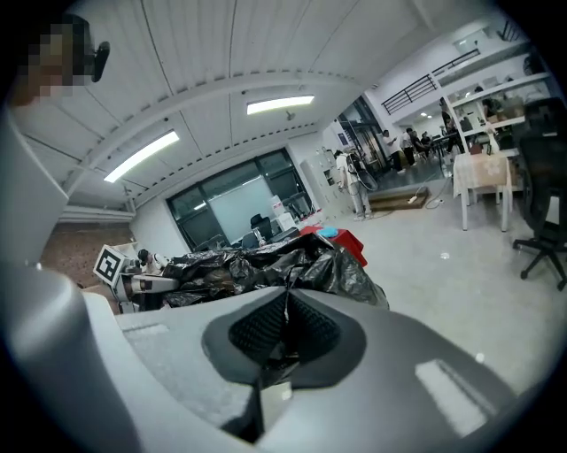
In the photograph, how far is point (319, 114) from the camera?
10.099ft

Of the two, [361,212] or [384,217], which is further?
[361,212]

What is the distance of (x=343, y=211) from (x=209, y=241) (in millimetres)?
3603

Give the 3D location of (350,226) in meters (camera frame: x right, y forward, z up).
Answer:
(1.424, 2.774, -0.109)

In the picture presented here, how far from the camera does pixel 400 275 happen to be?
1.060 metres

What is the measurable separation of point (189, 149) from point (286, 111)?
2.192 metres

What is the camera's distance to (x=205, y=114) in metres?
1.540

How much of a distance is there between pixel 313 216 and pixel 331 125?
133.79 inches

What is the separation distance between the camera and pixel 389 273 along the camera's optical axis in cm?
117.0

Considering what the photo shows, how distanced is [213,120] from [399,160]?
222.76 inches

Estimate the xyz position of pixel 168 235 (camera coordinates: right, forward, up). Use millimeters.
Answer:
(-2693, 2486, -319)

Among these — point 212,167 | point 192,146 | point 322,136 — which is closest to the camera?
point 192,146

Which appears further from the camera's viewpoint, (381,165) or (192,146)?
(381,165)

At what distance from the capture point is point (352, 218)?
3.192 metres

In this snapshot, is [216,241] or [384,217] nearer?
[384,217]

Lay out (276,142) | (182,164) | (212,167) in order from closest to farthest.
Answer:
(182,164) < (212,167) < (276,142)

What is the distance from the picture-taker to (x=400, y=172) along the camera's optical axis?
12.106ft

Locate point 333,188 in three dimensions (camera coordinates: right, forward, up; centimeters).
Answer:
(127.0, 338.3, 90.7)

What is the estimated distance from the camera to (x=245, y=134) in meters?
2.643

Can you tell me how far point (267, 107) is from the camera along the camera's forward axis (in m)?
1.628

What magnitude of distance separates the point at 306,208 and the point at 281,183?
3.555 ft

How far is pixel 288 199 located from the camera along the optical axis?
3805mm

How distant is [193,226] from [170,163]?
63.14 inches
